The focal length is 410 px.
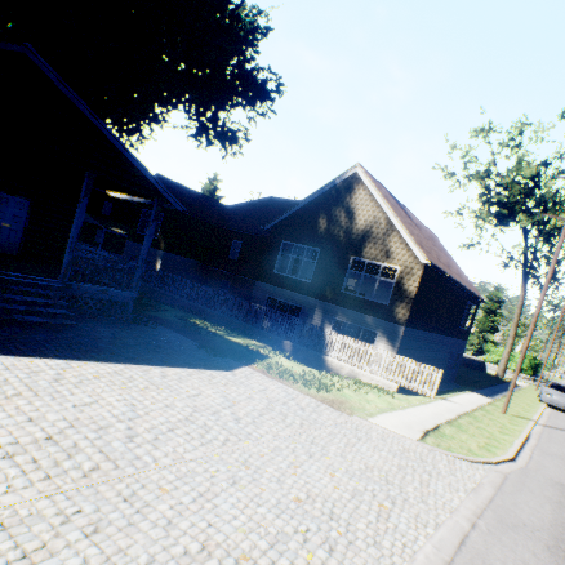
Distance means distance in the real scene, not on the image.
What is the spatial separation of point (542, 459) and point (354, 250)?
44.4 feet

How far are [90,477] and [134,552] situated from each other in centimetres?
149

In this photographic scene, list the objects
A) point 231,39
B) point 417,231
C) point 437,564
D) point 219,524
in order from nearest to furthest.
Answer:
1. point 219,524
2. point 437,564
3. point 417,231
4. point 231,39

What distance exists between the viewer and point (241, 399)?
32.2ft

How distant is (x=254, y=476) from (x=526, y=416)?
1799cm

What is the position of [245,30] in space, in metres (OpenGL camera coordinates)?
(-2.86, 20.03, -34.61)

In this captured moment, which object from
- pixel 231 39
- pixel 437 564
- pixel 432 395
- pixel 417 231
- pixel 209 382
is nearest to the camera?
pixel 437 564

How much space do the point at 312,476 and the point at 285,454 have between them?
0.79 meters

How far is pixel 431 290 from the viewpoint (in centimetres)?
2241

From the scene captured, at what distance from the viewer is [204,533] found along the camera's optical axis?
4.48 meters

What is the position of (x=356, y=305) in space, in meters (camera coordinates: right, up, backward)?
(4.06, -1.27, -22.25)

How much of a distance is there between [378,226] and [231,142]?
839 inches

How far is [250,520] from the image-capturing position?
4.95 meters

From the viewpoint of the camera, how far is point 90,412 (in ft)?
22.7

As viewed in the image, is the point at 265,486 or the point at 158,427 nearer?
the point at 265,486

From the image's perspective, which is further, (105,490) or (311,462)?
(311,462)

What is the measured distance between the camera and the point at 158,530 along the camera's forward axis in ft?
14.3

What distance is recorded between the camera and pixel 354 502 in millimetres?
6085

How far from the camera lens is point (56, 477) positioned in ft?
16.0

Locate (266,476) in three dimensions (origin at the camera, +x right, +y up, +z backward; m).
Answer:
(-0.24, -3.03, -6.24)

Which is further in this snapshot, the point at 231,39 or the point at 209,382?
the point at 231,39

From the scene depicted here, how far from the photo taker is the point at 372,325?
70.6ft

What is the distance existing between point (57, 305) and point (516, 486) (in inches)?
515
